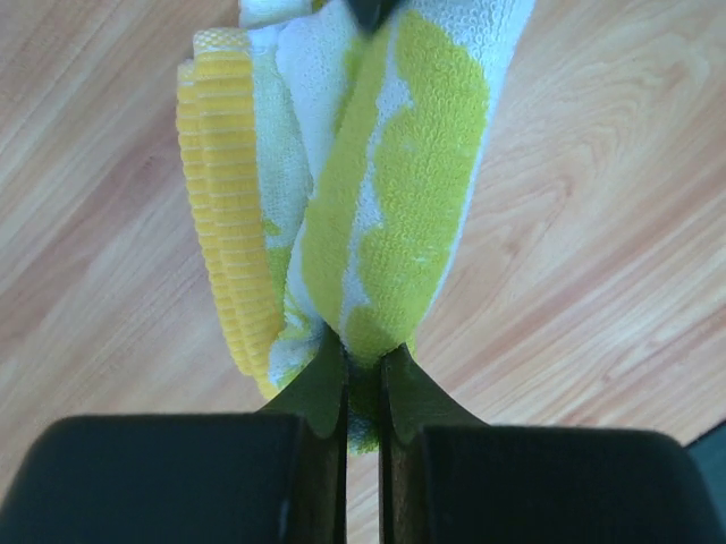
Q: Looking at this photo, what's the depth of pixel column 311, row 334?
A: The range from the camera to pixel column 311, row 334 is 12.9 centimetres.
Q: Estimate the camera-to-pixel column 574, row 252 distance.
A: From where the picture was taken, pixel column 574, row 252 is about 16.9 centimetres away.
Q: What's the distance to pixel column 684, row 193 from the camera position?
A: The distance from the camera to pixel column 684, row 193 is 16.5 centimetres.
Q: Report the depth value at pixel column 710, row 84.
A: Measured from the camera, pixel column 710, row 84 is 14.9 centimetres away.
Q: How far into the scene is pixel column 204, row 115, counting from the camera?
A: From where the picture was taken, pixel column 204, row 115 is about 11.5 centimetres away.
